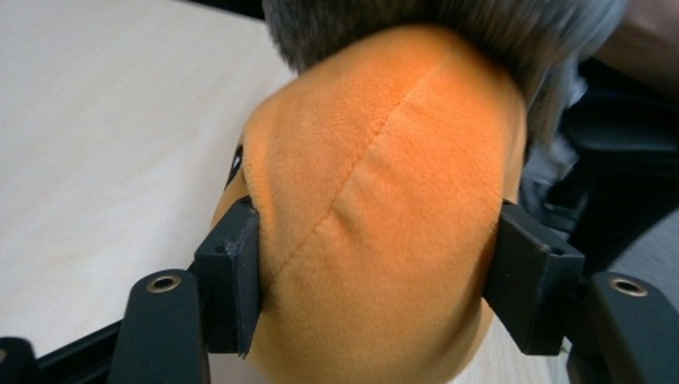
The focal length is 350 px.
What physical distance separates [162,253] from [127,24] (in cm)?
27.6

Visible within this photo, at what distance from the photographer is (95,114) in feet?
0.799

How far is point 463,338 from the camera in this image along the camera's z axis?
8.7cm

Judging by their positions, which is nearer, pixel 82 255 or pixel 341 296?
pixel 341 296

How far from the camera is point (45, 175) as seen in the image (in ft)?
0.661

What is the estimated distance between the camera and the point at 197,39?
0.344 metres

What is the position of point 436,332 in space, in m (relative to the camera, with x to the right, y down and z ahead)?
(0.022, 0.032, 0.079)

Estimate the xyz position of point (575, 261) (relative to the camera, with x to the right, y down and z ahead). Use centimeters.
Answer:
(4.7, 1.4, 6.8)

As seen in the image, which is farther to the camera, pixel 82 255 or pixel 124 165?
pixel 124 165

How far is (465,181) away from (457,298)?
0.089 ft

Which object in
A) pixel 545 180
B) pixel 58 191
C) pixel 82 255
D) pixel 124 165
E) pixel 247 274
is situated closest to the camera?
pixel 247 274

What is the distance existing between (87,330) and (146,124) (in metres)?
0.148

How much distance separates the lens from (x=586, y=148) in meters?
0.265

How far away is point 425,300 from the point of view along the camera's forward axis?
0.077 metres

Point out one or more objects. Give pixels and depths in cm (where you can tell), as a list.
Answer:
- cloth (449,24)
- orange plush toy (377,199): 7.6 cm

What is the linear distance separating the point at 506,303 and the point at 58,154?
0.840 ft

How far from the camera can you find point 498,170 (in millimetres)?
84

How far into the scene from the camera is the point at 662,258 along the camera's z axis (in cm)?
116.7
